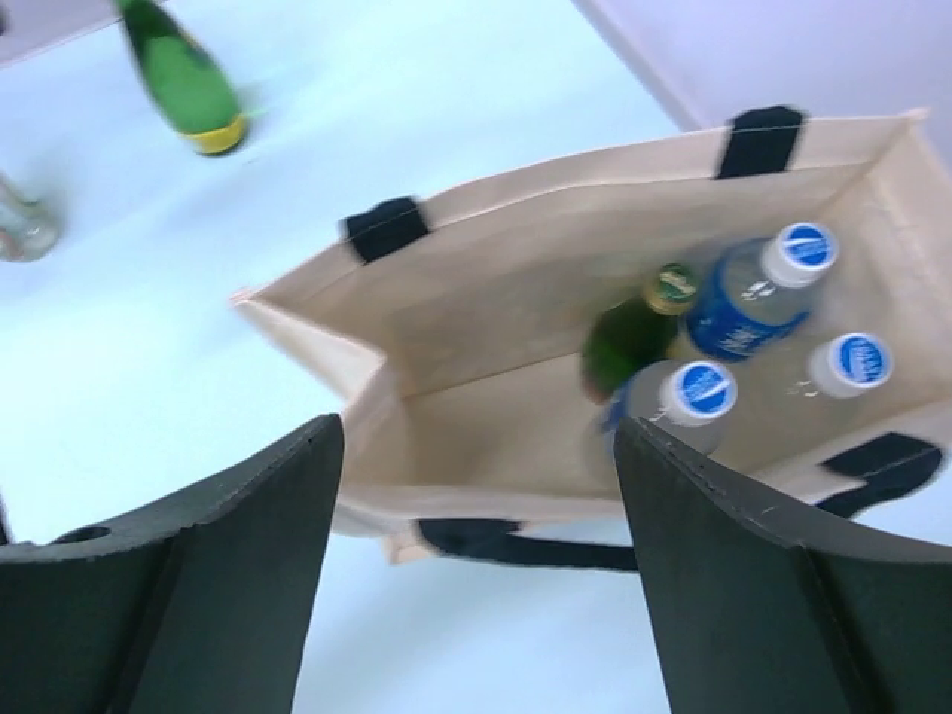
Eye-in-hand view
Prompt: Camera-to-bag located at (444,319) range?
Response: It's about 39.1 centimeters away.

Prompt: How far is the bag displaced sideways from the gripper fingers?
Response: 2.5 centimeters to the left or so.

